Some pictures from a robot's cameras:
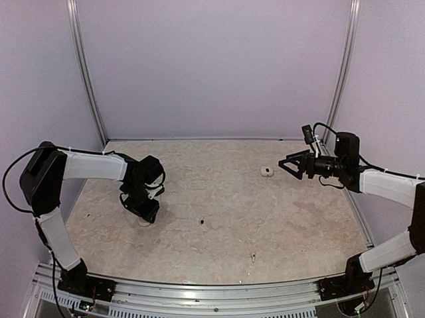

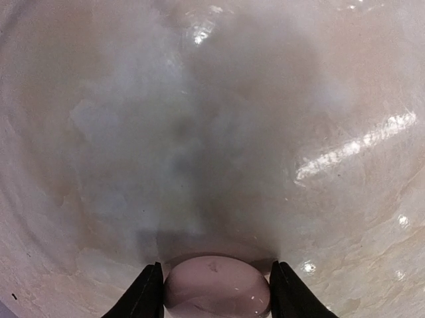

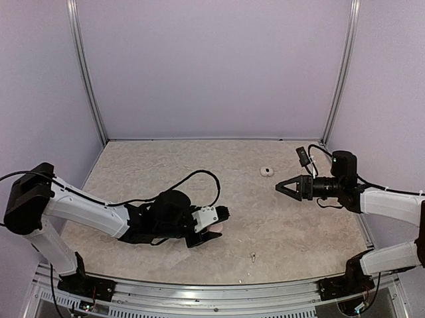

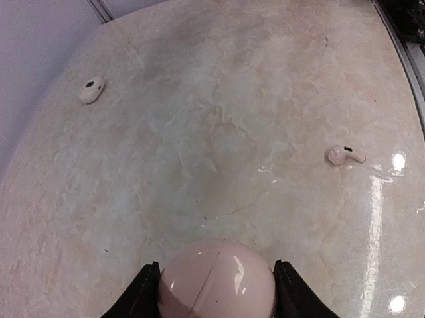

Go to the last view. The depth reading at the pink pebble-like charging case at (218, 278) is 7.7 cm.
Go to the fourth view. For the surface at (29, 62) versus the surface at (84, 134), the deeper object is the surface at (29, 62).
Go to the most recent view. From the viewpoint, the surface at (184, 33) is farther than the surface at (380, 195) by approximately 20.8 cm.
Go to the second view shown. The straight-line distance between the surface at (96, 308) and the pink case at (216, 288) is 11.6 cm.
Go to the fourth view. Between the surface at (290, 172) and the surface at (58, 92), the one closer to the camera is the surface at (290, 172).
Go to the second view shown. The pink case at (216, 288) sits 7.8 cm from the camera.
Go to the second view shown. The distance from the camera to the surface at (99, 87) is 7.1 cm.
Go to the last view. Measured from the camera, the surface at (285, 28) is 28.8 cm away.
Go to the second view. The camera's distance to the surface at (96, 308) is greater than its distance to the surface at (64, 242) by 2.6 cm.
